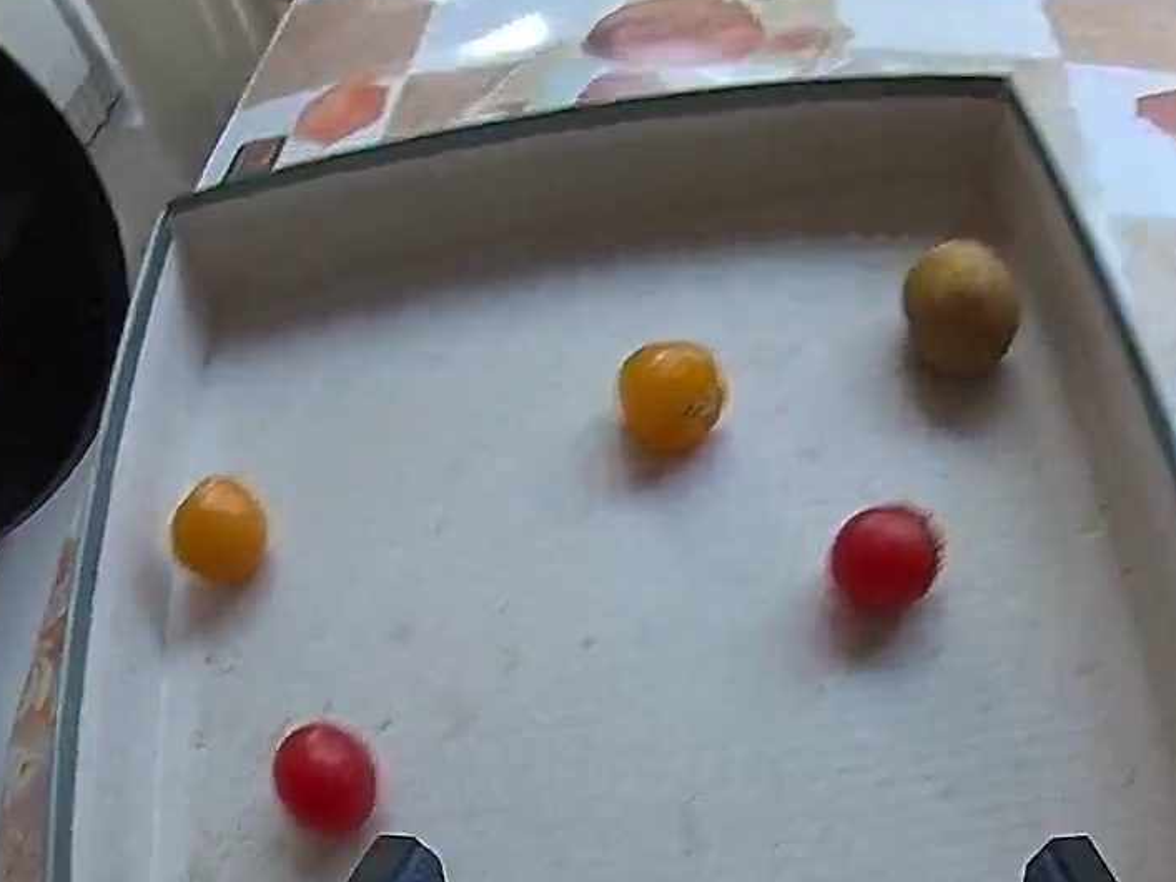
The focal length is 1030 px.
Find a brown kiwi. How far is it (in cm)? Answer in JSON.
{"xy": [960, 305], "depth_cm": 20.0}
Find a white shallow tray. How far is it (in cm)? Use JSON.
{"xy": [1123, 380], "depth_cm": 18.8}
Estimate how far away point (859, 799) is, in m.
0.179
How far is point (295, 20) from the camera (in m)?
0.300
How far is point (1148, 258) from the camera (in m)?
0.233
